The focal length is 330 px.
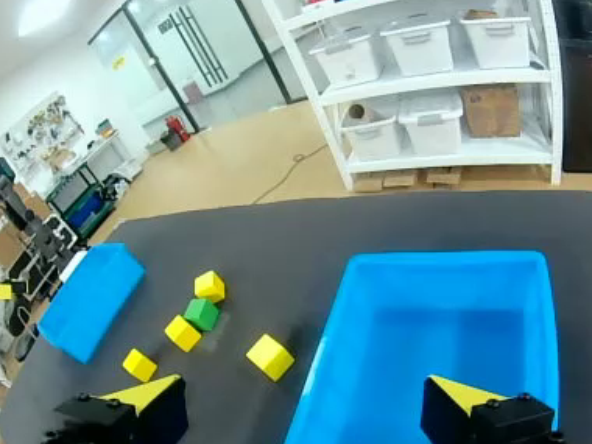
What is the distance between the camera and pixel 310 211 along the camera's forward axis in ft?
1.65

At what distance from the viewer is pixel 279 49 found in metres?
3.22

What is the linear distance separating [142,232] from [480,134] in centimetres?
152.0

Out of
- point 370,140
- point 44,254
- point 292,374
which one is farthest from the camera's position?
point 44,254

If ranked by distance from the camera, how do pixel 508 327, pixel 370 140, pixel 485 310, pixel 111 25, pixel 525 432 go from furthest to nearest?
pixel 111 25 > pixel 370 140 > pixel 485 310 > pixel 508 327 > pixel 525 432

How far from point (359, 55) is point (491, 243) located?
1.26m

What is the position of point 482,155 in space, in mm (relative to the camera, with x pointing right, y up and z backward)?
(855, 340, -1346)

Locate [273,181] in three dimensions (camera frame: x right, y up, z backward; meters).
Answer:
(-0.160, 0.288, -2.319)

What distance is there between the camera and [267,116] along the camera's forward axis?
367.1cm

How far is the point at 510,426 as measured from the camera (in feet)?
0.17

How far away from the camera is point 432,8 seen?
1324mm

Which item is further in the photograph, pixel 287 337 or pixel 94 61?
pixel 94 61

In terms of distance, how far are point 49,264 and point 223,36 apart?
129.91 inches

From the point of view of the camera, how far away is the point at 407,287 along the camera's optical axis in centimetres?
27.9

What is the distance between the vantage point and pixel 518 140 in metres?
1.30

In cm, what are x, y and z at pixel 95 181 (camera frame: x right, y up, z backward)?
(-289.5, 67.7, -413.7)

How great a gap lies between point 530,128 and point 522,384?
163.7cm

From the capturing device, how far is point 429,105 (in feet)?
4.55

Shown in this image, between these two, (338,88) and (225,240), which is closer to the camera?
(225,240)

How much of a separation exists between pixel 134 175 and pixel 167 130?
80.8 centimetres

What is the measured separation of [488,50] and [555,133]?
1.554ft

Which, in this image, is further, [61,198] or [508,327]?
[61,198]

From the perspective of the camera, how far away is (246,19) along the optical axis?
9.907 feet
